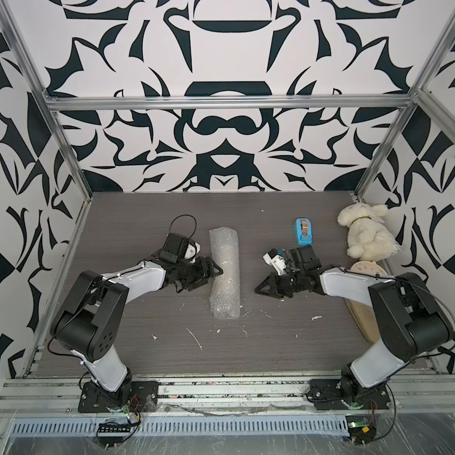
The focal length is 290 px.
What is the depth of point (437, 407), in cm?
73.7
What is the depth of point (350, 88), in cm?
93.8
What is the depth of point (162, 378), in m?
0.80
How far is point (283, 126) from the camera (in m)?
1.04
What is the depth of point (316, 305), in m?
0.92
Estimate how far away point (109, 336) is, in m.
0.48
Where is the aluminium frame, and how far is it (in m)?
(392, 415), 0.716 m
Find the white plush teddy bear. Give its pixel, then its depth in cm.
(370, 237), 95.6 cm
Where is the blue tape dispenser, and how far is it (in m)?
(304, 234), 1.058 m
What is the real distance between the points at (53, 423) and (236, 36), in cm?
113.3
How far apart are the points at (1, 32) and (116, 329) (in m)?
0.85
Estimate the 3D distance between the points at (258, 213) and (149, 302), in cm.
54.9
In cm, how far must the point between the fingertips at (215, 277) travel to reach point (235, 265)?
7.8
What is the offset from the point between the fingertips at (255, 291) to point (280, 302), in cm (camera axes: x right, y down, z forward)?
8.3, 4.2, 2.1
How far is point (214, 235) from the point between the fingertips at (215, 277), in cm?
15.9
